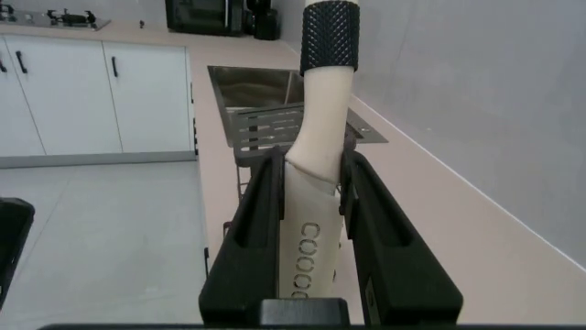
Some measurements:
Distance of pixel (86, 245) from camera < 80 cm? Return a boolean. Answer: false
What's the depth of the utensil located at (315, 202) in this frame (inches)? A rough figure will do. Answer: roughly 5 in
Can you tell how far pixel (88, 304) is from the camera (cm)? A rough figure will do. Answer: roughly 104 cm
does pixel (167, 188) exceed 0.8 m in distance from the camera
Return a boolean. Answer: true
